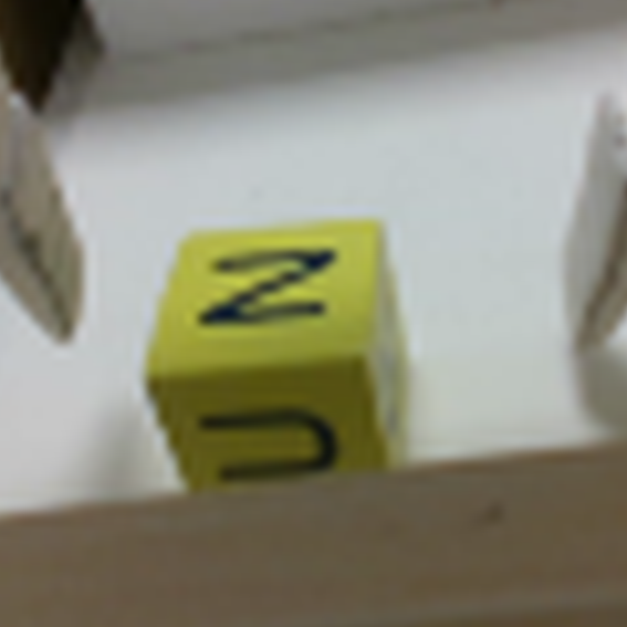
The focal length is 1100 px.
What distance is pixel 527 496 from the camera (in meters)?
0.093

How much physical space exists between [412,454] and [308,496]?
88mm

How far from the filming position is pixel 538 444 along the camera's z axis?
17.9 cm

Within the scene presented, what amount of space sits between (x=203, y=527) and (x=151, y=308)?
13.1 cm

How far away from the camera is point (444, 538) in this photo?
0.303 ft

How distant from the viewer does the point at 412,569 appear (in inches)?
3.58

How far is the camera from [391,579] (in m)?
0.091

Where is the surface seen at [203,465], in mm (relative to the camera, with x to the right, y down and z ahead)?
(-17, 23, 169)

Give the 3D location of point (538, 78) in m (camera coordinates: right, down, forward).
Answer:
(0.054, -0.056, 0.259)

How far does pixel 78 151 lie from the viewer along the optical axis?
0.274 metres

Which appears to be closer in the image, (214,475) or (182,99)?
(214,475)

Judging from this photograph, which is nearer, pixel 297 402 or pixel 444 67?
pixel 297 402

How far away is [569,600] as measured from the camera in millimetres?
87

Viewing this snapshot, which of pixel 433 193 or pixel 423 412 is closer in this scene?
pixel 423 412

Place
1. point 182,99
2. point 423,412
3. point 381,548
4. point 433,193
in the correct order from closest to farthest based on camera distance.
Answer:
point 381,548 < point 423,412 < point 433,193 < point 182,99

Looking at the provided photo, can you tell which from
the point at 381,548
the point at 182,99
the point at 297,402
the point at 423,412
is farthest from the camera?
the point at 182,99

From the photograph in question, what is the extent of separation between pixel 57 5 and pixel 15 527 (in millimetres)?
263

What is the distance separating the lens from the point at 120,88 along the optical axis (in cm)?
29.3

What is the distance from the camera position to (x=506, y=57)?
26.9cm

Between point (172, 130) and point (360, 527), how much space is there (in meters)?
0.194

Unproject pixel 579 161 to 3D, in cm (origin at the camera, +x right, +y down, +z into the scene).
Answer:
(5.7, -3.3, 23.3)

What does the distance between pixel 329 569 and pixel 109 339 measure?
136 mm

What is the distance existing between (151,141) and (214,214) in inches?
1.51
